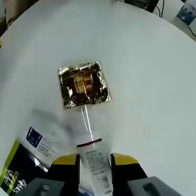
1. Depth-wise, point column 29, row 46 or point column 5, row 128: which comes first?
[A] point column 29, row 46
[B] point column 5, row 128
[B]
2. Roughly how far is the gold cap at column 84, row 84 from point column 17, row 85 in the actual scene?
[A] 2.9 inches
[B] 4.2 inches
[B]
3. Calculate the distance from point column 50, row 94 to point column 29, row 46.
[A] 4.6 inches
[B] 8.3 inches
[A]
4. Looking at this photo, is the gold cap at column 84, row 84 or point column 166, row 62 farther from where the picture was taken?
[A] the gold cap at column 84, row 84
[B] point column 166, row 62
[B]
5. Is the camera more than 3 inches away from point column 61, row 116?
[A] No
[B] Yes
[B]
6. Which one is deeper in the image, point column 58, row 20 or point column 17, row 85?
[A] point column 17, row 85
[B] point column 58, row 20
[B]
7. How far do you reckon point column 5, row 128 is from point column 58, row 20?
[A] 9.2 inches
[B] 15.0 inches
[A]
8. Give me the range from the camera to point column 50, row 94.
[A] 3.0 inches
[B] 5.4 inches
[C] 9.8 inches
[D] 17.9 inches
[B]
